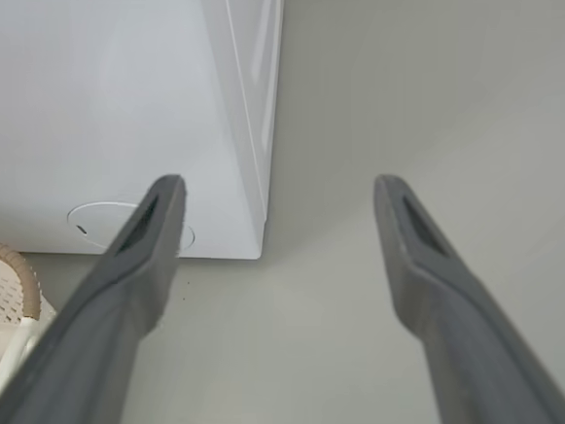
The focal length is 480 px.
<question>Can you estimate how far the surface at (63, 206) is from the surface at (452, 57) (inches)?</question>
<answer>~20.7 in.</answer>
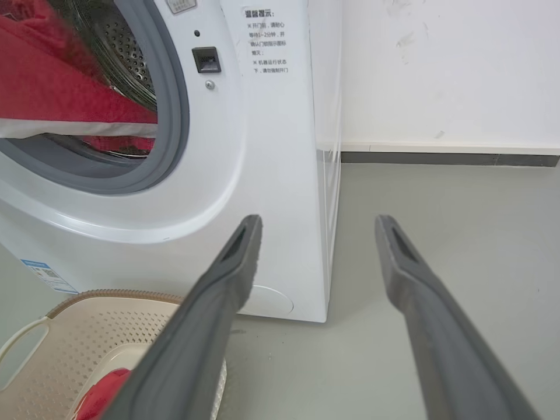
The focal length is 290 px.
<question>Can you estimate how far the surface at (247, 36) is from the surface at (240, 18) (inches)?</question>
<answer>~0.5 in.</answer>
